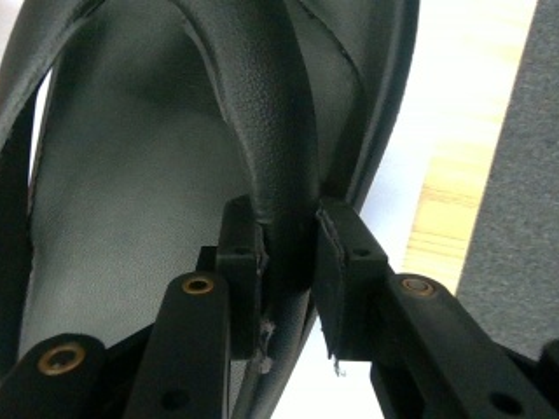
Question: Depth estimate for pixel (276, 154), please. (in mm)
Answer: 85mm from the camera.

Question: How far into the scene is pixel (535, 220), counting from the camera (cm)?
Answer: It's about 92.4cm away.

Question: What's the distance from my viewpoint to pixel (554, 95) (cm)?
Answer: It's 89.2cm away.

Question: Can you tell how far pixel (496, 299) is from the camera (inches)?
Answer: Approximately 37.2in.

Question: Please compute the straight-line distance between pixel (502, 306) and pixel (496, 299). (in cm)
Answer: They're about 2.2cm apart.

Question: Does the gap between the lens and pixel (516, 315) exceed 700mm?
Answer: yes

